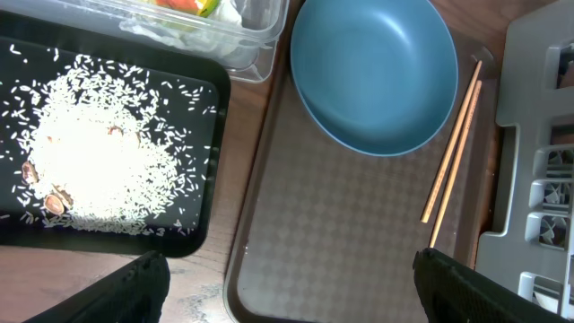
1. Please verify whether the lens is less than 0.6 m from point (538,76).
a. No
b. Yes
b
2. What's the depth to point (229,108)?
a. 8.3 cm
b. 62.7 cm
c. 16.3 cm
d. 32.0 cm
d
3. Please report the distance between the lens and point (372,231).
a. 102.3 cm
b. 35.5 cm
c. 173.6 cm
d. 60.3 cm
b
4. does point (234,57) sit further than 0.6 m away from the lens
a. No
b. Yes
a
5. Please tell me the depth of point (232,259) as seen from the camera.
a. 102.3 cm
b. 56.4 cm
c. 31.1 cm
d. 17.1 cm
c
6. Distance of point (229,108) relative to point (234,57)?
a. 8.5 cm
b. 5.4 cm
b
